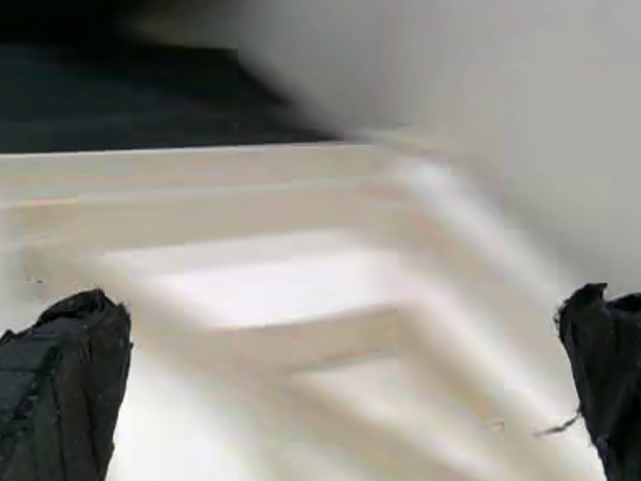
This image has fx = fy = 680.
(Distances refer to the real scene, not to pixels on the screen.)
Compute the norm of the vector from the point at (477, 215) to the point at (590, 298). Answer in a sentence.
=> The estimated distance from the point at (590, 298) to the point at (477, 215) is 33.1 cm.
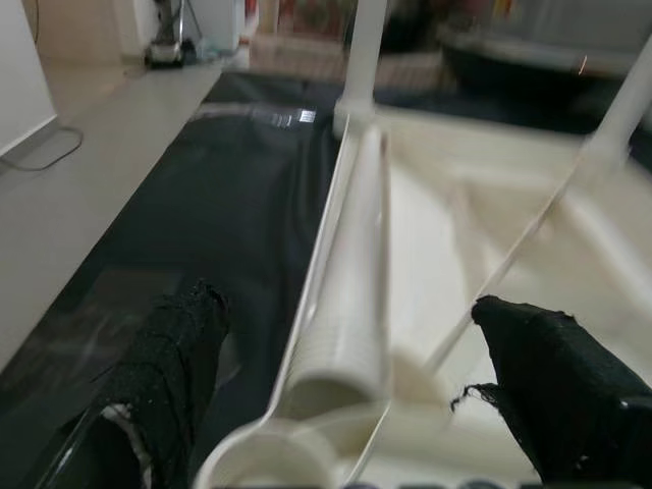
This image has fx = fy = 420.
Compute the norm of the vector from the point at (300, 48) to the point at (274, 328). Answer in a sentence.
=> The estimated distance from the point at (274, 328) to the point at (300, 48) is 95.2 cm.
